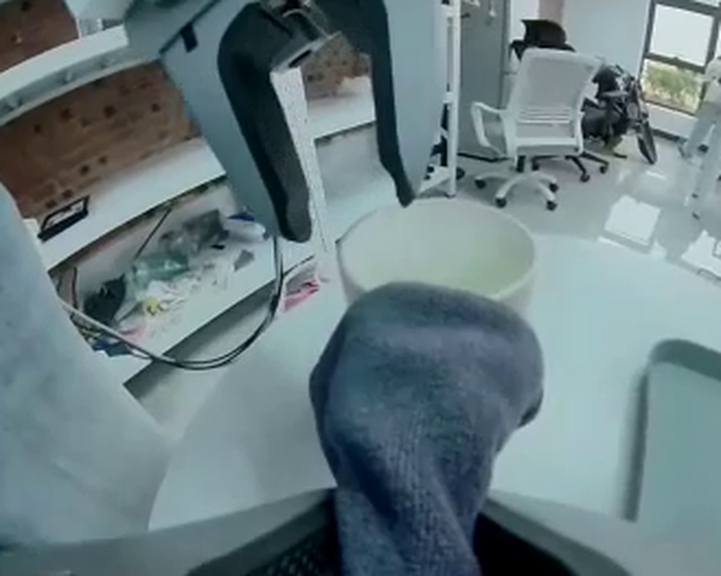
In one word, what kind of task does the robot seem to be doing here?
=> Manipulation
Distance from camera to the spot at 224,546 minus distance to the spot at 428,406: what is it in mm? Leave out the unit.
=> -30
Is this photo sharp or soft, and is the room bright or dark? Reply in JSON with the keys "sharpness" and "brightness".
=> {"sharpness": "soft", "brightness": "bright"}
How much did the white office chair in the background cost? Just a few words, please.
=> Can't tell from the photo.
